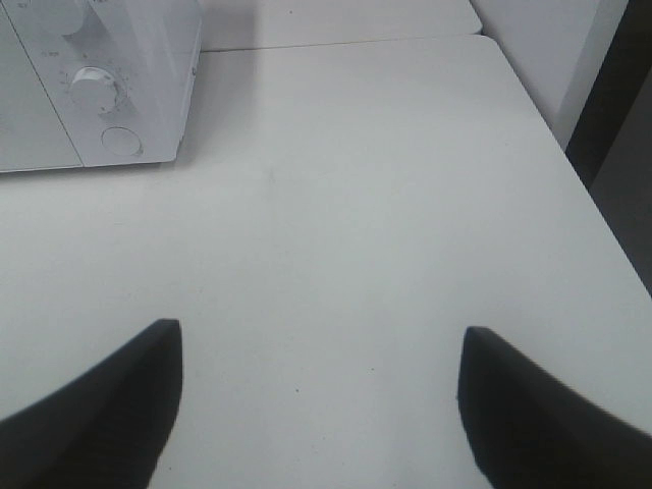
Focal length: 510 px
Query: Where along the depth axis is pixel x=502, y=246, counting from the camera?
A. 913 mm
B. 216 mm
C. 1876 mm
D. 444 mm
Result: D
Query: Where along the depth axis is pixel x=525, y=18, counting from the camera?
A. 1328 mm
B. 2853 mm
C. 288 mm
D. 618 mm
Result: D
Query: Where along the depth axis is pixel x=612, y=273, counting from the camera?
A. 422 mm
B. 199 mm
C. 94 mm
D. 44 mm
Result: A
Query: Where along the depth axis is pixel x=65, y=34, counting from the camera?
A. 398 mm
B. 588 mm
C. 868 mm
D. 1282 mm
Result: A
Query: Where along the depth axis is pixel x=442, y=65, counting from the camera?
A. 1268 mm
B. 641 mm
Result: B
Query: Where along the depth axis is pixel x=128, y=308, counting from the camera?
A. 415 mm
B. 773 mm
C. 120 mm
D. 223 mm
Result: A
